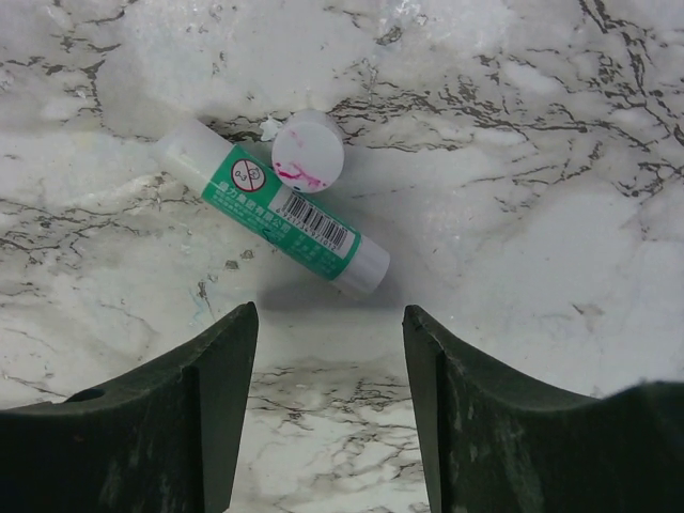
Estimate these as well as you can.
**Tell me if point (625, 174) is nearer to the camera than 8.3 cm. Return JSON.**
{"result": false}

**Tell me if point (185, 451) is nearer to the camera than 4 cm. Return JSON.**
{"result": false}

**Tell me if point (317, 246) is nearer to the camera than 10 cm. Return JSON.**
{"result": false}

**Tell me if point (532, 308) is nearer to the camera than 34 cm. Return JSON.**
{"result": true}

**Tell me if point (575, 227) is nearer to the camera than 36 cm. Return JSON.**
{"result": true}

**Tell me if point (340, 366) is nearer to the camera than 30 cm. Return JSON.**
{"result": true}

